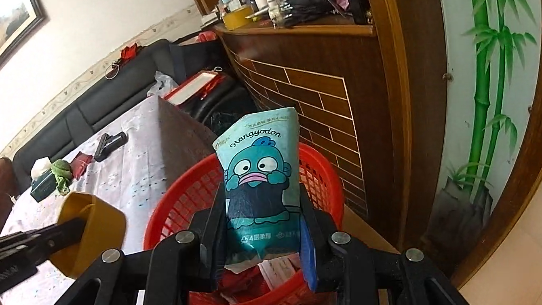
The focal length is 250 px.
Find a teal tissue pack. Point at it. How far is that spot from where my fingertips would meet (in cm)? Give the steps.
Where the fingertips would meet: pixel (261, 193), depth ~ 12.9 cm
Teal tissue pack: pixel (258, 149), depth ~ 10.8 cm
Forward = object depth - fingertip depth = 10.8 - 12.9 = -2.1 cm
Right of the fingertips ~ -0.2 cm
Down from the fingertips ~ -2.6 cm
Distance = sqrt(forward**2 + right**2 + down**2) = sqrt((-2.1)**2 + (-0.2)**2 + (-2.6)**2) = 3.3 cm
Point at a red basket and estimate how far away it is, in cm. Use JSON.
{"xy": [193, 191], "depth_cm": 30.1}
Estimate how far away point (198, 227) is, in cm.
8.5
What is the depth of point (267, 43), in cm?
64.0
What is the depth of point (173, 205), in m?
0.28
